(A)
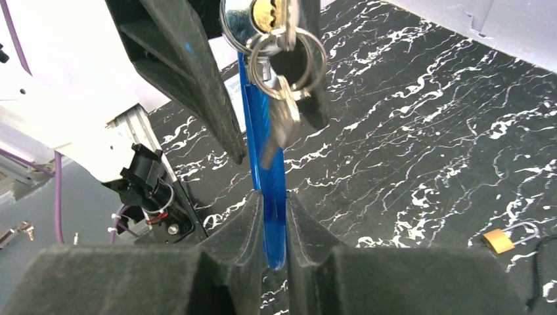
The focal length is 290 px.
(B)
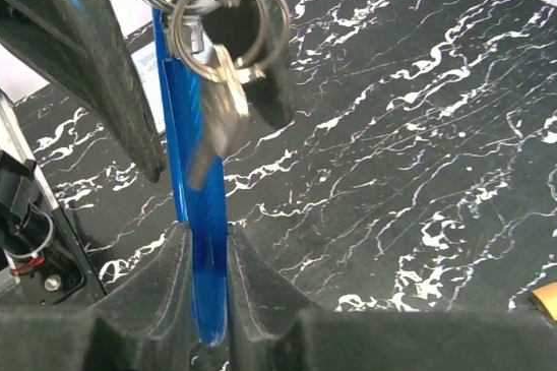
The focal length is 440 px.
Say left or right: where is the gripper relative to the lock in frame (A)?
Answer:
left
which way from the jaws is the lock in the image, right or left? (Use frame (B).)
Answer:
right
